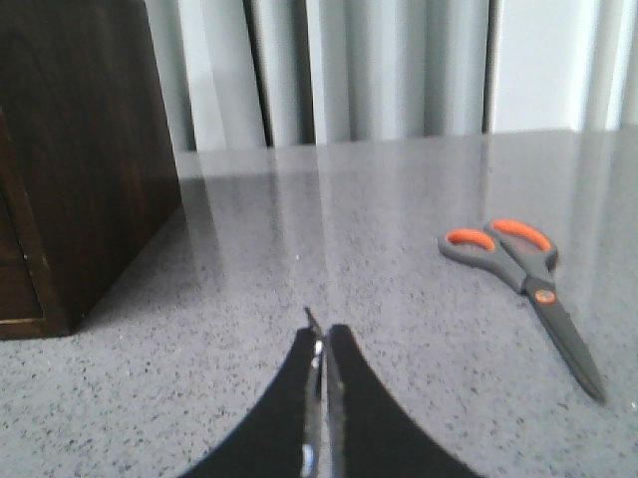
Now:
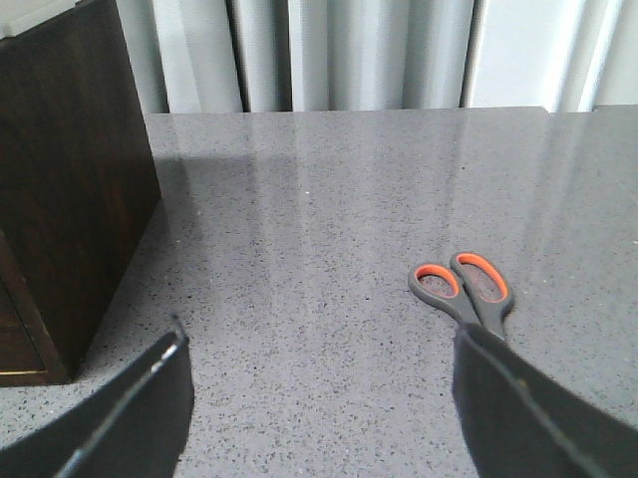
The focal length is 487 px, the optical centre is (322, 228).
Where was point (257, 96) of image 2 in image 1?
[281, 133]
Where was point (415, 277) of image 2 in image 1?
[446, 240]
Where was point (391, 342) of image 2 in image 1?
[422, 293]
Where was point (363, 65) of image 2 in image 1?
[382, 97]
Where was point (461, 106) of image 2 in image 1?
[483, 132]
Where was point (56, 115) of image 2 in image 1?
[76, 59]
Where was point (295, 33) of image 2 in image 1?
[316, 68]
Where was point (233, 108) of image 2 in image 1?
[258, 143]
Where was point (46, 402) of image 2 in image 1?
[40, 352]
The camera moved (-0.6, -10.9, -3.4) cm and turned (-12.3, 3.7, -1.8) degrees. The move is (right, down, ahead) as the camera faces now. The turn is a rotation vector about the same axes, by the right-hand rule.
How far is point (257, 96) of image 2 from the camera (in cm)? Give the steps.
In image 1: (281, 133)
Lens distortion: small
With the camera's turn undone = (281, 133) rotated by (12.3, -3.7, 1.8) degrees = (250, 15)
Shift in y = 15 - 96 = -81 px
Pixels from centre = 15 - 228 = -213 px
Depth = (focal length * move down - pixels from centre * move ahead) / shift = (487 * (-10.9) - (-213) * (-3.4)) / (-81) = (-5308.3 - 724.2) / (-81) = -6032.5 / (-81) = 74.5 cm
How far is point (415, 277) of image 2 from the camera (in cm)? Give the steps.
In image 1: (446, 240)
Lens distortion: small
With the camera's turn undone = (446, 240) rotated by (12.3, -3.7, 1.8) degrees = (416, 138)
Shift in y = 138 - 277 = -139 px
Pixels from centre = 138 - 228 = -90 px
Depth = (focal length * move down - pixels from centre * move ahead) / shift = (487 * (-10.9) - (-90) * (-3.4)) / (-139) = (-5308.3 - 306) / (-139) = -5614.3 / (-139) = 40.4 cm
